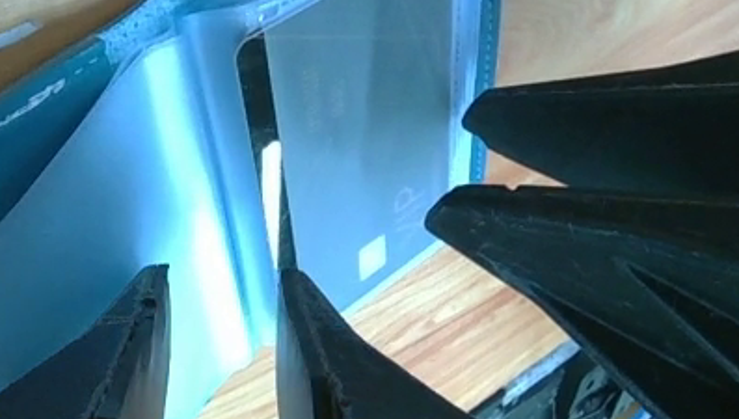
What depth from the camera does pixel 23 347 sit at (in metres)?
0.140

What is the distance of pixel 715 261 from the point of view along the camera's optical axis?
0.142m

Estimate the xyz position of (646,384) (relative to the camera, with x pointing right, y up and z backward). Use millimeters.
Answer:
(54, -35, -173)

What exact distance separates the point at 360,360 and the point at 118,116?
64 mm

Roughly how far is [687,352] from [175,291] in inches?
4.00

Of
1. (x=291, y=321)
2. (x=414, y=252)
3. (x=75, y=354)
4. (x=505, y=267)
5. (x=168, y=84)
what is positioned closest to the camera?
(x=75, y=354)

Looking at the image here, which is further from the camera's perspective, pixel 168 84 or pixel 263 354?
pixel 263 354

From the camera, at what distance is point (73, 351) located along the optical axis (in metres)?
0.096

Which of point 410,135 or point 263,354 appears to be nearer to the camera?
point 410,135

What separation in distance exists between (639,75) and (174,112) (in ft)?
0.303

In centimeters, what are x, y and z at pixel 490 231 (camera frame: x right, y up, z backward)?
(2.3, -0.4, -16.4)

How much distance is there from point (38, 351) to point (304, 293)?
55 millimetres

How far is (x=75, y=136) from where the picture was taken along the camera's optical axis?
13.0 centimetres

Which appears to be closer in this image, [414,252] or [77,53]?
[77,53]

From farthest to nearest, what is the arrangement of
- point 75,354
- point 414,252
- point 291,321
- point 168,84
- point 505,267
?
point 414,252 > point 505,267 > point 168,84 > point 291,321 > point 75,354

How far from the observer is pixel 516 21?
218 millimetres

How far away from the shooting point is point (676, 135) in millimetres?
172

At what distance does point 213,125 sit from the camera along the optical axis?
14.5 centimetres

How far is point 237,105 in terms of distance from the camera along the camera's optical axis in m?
0.143

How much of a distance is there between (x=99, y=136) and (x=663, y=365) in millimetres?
121

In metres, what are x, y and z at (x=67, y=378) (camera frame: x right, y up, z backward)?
(-0.034, -0.019, -0.086)

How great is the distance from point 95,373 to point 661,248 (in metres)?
0.100

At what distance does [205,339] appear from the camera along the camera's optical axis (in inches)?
6.80
